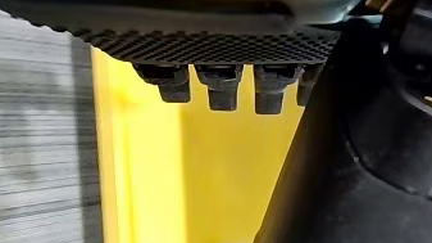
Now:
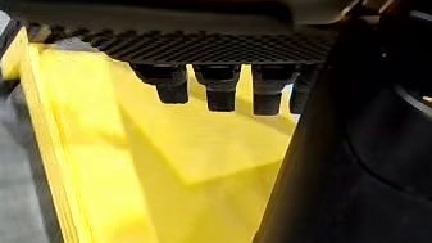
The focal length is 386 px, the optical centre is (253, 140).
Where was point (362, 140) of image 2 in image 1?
on the gripper
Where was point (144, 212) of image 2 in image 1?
hidden
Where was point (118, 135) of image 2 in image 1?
out of view
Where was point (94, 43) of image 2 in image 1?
on the gripper
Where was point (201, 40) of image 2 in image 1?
on the gripper
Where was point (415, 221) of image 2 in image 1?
on the gripper
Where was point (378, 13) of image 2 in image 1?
on the gripper
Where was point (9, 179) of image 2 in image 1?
out of view
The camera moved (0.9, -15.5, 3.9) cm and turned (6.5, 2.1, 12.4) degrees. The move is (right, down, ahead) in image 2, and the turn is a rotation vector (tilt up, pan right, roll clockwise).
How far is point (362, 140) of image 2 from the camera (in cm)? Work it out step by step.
Match in image 1: it moves with the camera, so can't triangulate
Depth by eye ≈ 6.3 cm
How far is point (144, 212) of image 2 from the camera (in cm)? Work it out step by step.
Match in image 1: hidden, so can't triangulate
Depth by eye ≈ 53.3 cm
